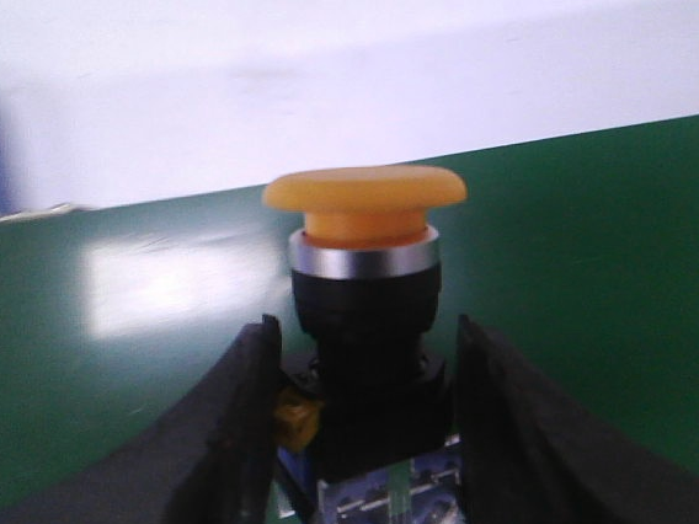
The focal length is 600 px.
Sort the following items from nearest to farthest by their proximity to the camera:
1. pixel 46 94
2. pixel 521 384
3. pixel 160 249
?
pixel 521 384
pixel 160 249
pixel 46 94

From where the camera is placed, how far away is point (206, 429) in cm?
8.0

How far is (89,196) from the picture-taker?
0.304 m

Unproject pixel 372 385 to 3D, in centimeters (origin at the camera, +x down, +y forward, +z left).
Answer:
(2.1, 10.3, -0.4)

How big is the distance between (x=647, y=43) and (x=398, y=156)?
5.67 inches

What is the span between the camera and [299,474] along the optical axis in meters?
0.066

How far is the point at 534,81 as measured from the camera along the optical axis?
1.014ft

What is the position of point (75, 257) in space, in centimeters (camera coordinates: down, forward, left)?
(-0.2, 23.5, 10.4)

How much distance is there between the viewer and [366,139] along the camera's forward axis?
0.307 meters

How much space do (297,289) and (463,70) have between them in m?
0.235

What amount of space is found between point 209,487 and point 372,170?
6.6 centimetres

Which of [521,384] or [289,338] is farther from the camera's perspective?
[289,338]

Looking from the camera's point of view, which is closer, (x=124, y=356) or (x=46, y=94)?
(x=124, y=356)

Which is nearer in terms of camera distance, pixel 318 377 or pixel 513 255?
pixel 318 377

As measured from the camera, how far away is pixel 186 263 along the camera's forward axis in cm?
23.6

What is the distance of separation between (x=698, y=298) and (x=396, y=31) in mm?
188

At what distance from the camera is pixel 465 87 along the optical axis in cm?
30.8

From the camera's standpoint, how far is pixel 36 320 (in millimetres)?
235

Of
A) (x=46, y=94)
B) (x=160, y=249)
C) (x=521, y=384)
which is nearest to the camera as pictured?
(x=521, y=384)

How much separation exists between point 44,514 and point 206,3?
0.957 ft

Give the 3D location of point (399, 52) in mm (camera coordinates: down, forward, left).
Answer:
(-108, 307, -26)

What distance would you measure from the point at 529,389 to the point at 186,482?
1.96 inches

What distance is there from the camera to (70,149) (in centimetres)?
30.3
